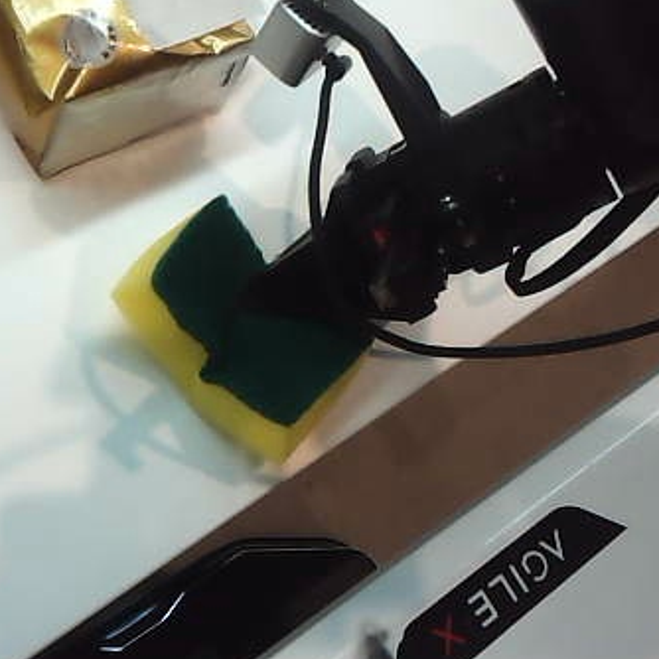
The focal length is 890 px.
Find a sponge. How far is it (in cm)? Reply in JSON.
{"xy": [253, 338], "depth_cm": 36.7}
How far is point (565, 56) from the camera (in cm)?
27.3
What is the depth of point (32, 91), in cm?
35.2
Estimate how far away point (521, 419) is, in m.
0.441
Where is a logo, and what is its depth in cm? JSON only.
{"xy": [529, 575], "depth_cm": 40.6}
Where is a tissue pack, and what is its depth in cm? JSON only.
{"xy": [54, 14], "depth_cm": 34.8}
